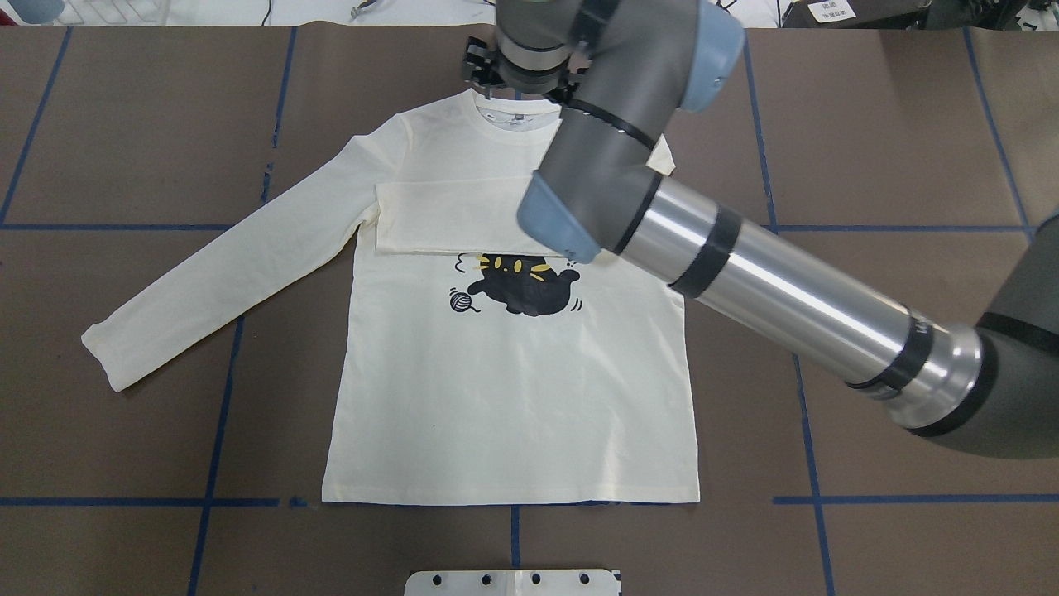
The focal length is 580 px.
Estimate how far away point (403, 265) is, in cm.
86.9
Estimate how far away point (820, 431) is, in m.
0.792
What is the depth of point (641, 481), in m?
0.763
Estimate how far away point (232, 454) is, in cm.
77.2
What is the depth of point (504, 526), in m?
0.744
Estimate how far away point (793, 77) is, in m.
1.006
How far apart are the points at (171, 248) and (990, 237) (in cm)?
126.3
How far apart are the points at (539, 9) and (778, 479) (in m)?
0.654
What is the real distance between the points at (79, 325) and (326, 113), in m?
0.484
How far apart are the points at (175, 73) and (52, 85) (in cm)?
20.5
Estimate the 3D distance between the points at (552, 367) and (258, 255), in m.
0.474
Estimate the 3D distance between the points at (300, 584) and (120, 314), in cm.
46.4
